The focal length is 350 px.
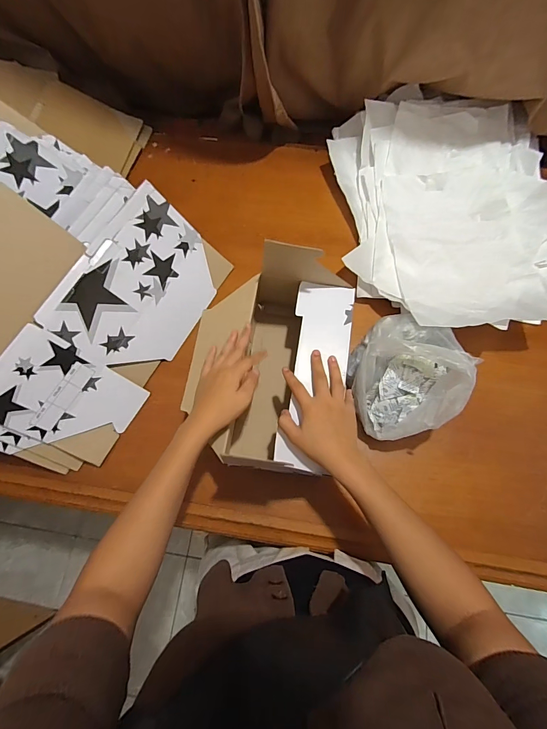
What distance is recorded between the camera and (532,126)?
0.675 meters

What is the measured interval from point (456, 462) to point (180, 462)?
0.425 m

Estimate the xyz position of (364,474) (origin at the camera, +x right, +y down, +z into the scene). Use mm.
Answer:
(104, 126, 399)

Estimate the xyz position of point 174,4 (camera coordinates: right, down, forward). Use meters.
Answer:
(-0.171, -0.622, 0.601)

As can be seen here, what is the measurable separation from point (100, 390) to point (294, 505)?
35.4cm

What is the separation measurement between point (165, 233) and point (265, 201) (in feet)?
0.768

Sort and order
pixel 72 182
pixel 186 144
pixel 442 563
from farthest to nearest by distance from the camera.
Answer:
pixel 186 144 → pixel 72 182 → pixel 442 563

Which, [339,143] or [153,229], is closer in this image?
[153,229]

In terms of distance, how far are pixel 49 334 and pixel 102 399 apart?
124 millimetres

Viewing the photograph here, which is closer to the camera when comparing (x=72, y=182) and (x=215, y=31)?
(x=72, y=182)

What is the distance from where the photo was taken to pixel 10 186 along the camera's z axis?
49.0cm

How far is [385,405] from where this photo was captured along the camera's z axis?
1.737 feet

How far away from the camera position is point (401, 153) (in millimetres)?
658

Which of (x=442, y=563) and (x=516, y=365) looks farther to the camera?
(x=516, y=365)

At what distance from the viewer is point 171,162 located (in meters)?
0.742

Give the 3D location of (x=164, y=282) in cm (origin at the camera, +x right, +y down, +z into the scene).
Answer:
(-18.7, -13.9, 59.4)

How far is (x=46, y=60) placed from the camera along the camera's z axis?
0.733 meters

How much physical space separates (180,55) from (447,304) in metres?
0.703

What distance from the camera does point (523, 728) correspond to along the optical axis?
232 mm

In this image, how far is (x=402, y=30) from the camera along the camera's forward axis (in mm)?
525

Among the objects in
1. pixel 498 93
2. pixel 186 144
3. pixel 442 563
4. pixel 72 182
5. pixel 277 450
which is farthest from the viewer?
pixel 186 144

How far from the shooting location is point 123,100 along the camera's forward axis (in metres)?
0.828

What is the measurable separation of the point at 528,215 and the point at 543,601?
45.61 inches
